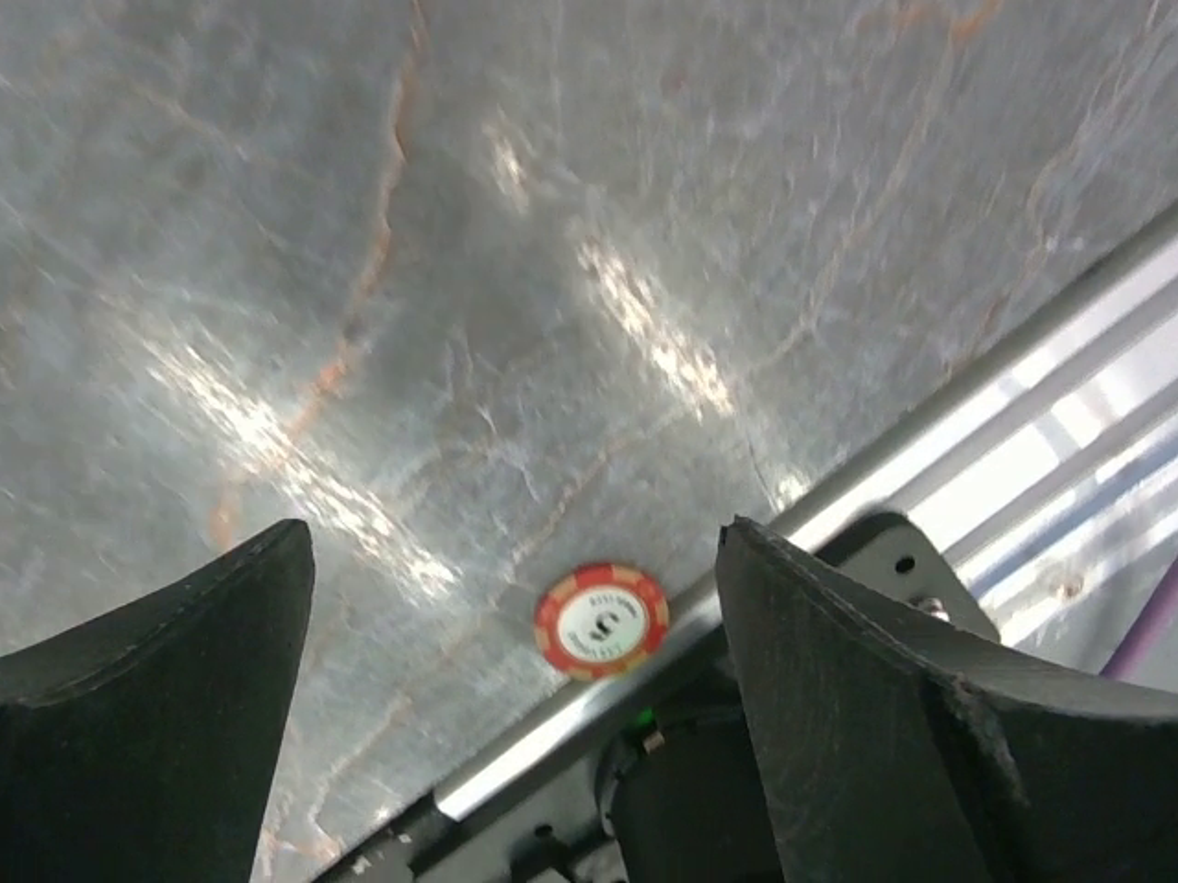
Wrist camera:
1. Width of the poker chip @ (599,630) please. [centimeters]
3.9 cm
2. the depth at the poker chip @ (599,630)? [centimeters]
23.3 cm
